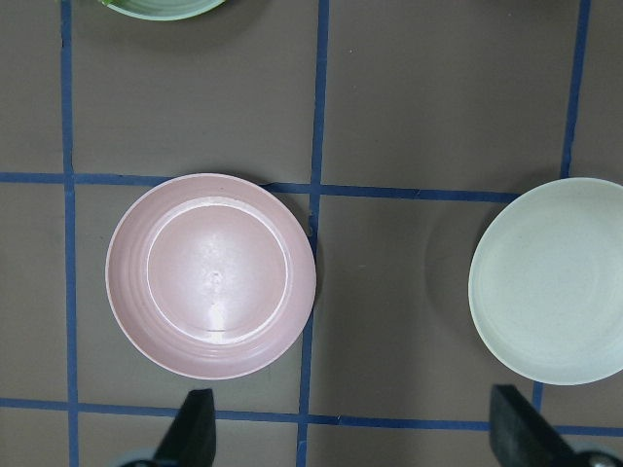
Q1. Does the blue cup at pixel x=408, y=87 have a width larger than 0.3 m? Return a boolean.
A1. I'd need a view that shows the blue cup, and this one doesn't.

Q2. At which pixel can you see the pink plate, and how far away, in m?
A2. x=211, y=276, 0.46 m

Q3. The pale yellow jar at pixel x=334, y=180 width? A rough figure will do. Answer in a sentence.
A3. I don't see the pale yellow jar anywhere in the frame.

